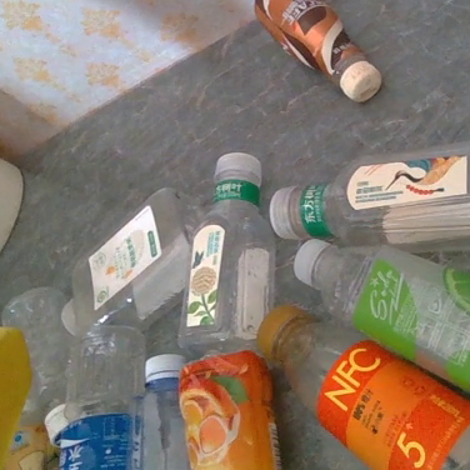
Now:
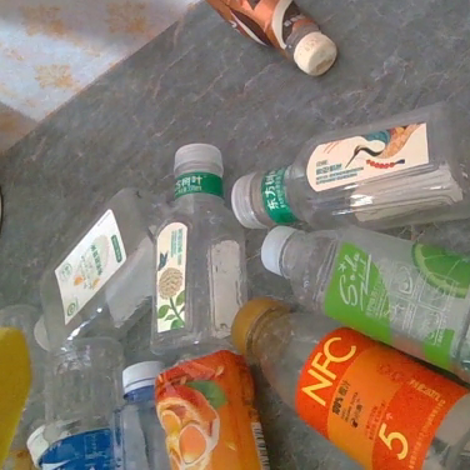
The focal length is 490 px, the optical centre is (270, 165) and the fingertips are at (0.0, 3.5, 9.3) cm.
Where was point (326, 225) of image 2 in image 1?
[359, 243]
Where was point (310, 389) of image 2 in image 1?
[333, 394]
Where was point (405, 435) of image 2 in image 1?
[423, 445]
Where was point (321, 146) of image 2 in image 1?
[363, 168]
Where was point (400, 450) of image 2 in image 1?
[417, 459]
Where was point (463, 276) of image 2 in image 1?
out of view
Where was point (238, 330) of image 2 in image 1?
[264, 334]
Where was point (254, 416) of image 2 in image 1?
[271, 417]
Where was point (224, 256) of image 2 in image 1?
[256, 262]
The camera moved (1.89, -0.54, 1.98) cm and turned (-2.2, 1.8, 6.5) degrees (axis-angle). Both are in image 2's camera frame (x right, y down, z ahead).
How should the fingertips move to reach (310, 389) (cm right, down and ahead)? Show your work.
Same point in image 1: (333, 394)
Lens distortion: small
Corrected for the turn = (333, 394) rotated by (2.2, -1.8, -6.5) degrees = (340, 363)
Shift in x = 340 - 310 = 30 px
Pixels from centre = 340 - 270 = 70 px
Depth = (focal length * move right - pixels from centre * move ahead) / shift = (490 * 1.89 - 70 * 1.98) / 30 = (926.1 - 138.6) / 30 = 787.5 / 30 = 26.2 cm
Right of the camera = (x - centre x) * depth / focal length = (310 - 270) * 26.2 / 490 = 2.1 cm
Down from the camera = (y - centre y) * depth / focal length = (389 - 165) * 26.2 / 490 = 12.0 cm
From the fingertips = (right, down, depth) - fingertips = (2.1, 12.0, 26.2) - (0.0, 3.5, 9.3) = (2.1, 8.5, 16.9) cm
If I closed now, would that point be between the fingertips? no
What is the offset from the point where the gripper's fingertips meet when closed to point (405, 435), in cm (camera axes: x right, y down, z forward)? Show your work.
Same point in image 1: (423, 445)
Lens distortion: small
Corrected for the turn = (423, 445) rotated by (2.2, -1.8, -6.5) degrees = (432, 400)
Shift in y = 400 - 435 = -35 px
Pixels from centre = 400 - 165 = 235 px
Depth = (focal length * move down - pixels from centre * move ahead) / shift = (490 * (-0.54) - 235 * 1.98) / (-35) = (-264.6 - 465.3) / (-35) = -729.9 / (-35) = 20.9 cm
Right of the camera = (x - centre x) * depth / focal length = (405 - 270) * 20.9 / 490 = 5.8 cm
Down from the camera = (y - centre y) * depth / focal length = (435 - 165) * 20.9 / 490 = 11.5 cm
From the fingertips = (right, down, depth) - fingertips = (5.8, 11.5, 20.9) - (0.0, 3.5, 9.3) = (5.8, 8.0, 11.6) cm
If I closed now, would that point be between the fingertips? no
